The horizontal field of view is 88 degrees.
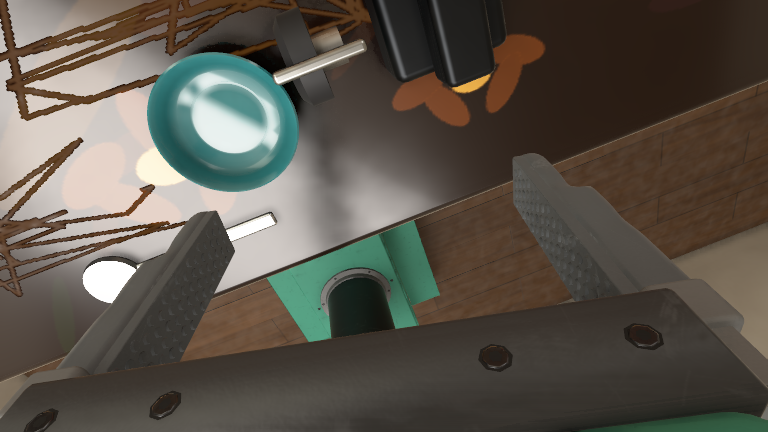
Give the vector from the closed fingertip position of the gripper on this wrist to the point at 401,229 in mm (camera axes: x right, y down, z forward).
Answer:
(58, 43, 1012)

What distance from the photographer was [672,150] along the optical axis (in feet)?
4.51

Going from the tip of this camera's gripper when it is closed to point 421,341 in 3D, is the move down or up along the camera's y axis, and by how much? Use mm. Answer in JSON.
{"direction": "down", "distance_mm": 23}

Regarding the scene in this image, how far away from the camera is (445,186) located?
1.339 feet

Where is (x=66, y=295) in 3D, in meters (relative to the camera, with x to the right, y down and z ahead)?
(-0.308, 0.077, 0.388)

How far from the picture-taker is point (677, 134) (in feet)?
4.41

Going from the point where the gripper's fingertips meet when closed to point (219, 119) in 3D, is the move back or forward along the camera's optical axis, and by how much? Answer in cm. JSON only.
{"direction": "forward", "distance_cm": 17.5}

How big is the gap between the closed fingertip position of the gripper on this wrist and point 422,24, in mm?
186

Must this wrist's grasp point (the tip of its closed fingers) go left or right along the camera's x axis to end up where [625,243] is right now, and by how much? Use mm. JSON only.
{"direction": "right", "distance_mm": 62}

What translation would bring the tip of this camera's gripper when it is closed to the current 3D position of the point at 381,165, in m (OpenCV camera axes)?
(0.004, -0.045, 0.230)

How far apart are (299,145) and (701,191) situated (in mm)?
1701

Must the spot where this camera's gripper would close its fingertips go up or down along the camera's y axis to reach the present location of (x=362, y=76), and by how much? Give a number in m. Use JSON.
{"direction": "up", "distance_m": 0.115}

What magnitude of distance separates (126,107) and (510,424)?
363 mm

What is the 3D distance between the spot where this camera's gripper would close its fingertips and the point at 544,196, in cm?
6.5

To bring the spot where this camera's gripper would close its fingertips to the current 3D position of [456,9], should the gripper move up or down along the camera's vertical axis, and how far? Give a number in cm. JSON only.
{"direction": "up", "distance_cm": 12.4}

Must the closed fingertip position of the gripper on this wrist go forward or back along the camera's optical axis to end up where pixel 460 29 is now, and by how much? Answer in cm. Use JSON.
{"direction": "forward", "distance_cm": 10.1}

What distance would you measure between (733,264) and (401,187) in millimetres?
1775

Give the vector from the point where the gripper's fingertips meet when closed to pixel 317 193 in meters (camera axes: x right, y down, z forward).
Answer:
(-0.057, -0.018, 0.232)

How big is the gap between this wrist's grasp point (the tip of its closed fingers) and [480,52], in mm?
167

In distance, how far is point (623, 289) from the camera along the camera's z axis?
8.1 cm
